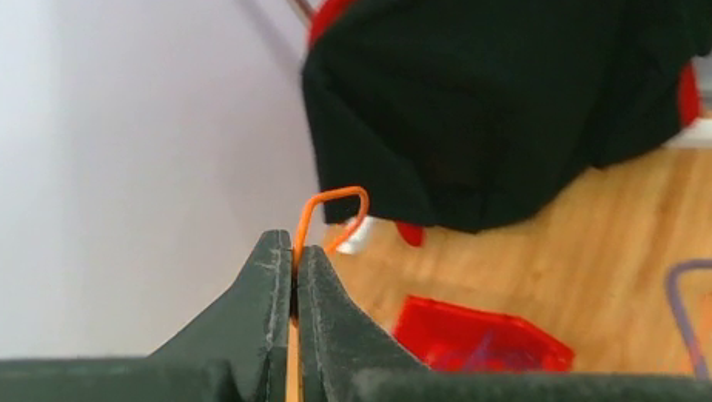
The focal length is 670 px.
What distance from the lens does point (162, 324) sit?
2.642 ft

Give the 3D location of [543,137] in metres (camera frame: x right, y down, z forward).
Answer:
(0.198, -0.068, 0.730)

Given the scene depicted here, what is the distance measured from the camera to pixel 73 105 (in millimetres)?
678

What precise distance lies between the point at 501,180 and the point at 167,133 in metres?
0.40

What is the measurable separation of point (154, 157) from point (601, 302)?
1.731ft

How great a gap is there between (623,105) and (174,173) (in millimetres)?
520

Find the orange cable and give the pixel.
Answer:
[330,202]

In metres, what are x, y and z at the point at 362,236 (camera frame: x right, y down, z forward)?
(0.007, 0.050, 0.973)

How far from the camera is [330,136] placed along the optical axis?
2.110 feet

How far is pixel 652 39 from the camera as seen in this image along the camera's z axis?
2.284ft

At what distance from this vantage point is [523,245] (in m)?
0.84

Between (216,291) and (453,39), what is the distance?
0.46m

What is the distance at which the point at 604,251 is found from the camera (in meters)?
0.79

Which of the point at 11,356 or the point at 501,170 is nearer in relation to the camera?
the point at 11,356

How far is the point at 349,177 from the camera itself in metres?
0.68

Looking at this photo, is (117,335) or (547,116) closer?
(547,116)

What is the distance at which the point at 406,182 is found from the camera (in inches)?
27.11
